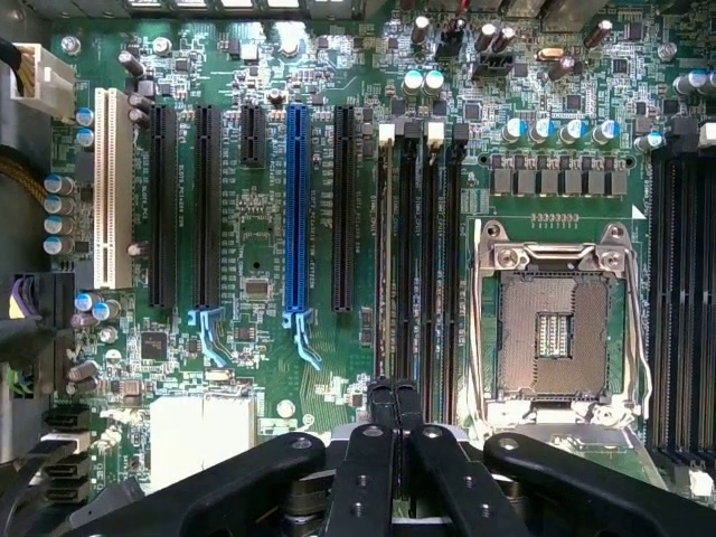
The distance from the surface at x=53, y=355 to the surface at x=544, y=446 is 19.4 centimetres.
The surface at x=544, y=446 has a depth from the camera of 10.2 centimetres.
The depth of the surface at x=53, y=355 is 18.7 centimetres.
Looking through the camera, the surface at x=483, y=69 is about 19.1 centimetres away.
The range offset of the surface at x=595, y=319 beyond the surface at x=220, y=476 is 11.0 centimetres.
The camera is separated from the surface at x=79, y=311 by 19.6 centimetres.
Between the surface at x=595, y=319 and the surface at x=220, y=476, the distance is 17.5 centimetres.
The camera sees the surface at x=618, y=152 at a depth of 19.7 centimetres.
